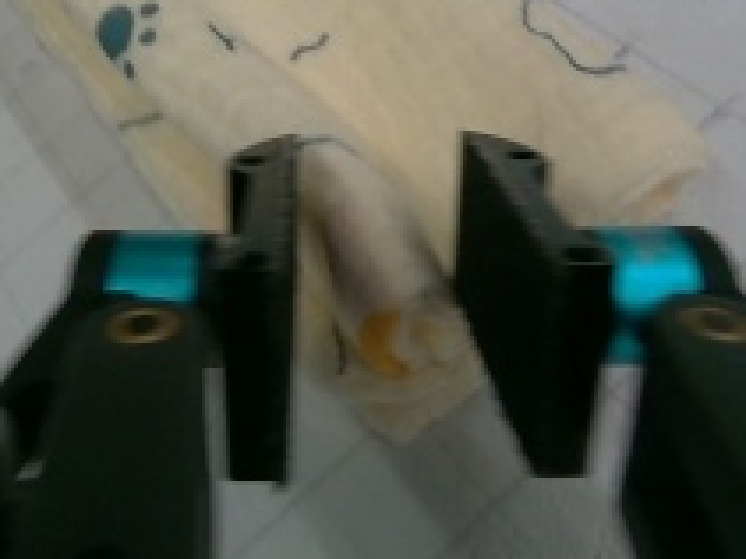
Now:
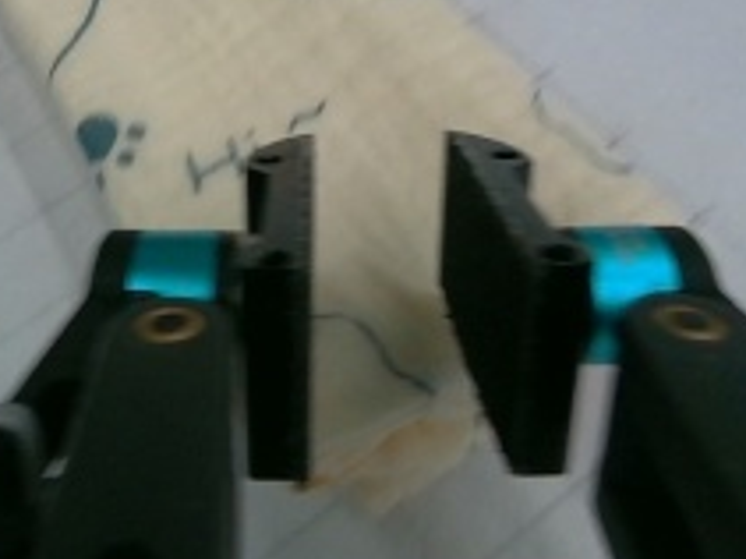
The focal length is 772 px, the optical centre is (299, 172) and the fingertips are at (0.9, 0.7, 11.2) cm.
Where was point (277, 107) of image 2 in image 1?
[281, 43]
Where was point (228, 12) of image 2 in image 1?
out of view
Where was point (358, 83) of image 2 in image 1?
[356, 10]
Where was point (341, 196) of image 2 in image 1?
[343, 123]
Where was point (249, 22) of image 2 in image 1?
out of view
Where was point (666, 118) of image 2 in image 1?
[678, 16]
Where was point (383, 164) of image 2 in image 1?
[380, 90]
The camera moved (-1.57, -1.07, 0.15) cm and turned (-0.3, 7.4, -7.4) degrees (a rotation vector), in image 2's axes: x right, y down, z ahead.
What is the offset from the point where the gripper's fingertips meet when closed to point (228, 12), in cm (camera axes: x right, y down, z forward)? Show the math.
Same point in image 1: out of view, so can't triangulate
Estimated depth ≈ 14.8 cm
Right of the camera = (x − centre x) × depth / focal length = (228 − 299) × 14.8 / 772 = -1.4 cm
Down from the camera = (y − centre y) × depth / focal length = (12 − 172) × 14.8 / 772 = -3.1 cm
Offset = (right, down, depth) − fingertips = (-1.4, -3.1, 14.8) − (0.9, 0.7, 11.2) = (-2.3, -3.8, 3.6) cm
Between the fingers? no
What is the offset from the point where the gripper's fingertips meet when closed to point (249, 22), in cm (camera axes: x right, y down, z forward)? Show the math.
Same point in image 1: out of view, so can't triangulate
Estimated depth ≈ 14.6 cm
Right of the camera = (x − centre x) × depth / focal length = (249 − 299) × 14.6 / 772 = -0.9 cm
Down from the camera = (y − centre y) × depth / focal length = (22 − 172) × 14.6 / 772 = -2.8 cm
Offset = (right, down, depth) − fingertips = (-0.9, -2.8, 14.6) − (0.9, 0.7, 11.2) = (-1.8, -3.5, 3.4) cm
Between the fingers? no
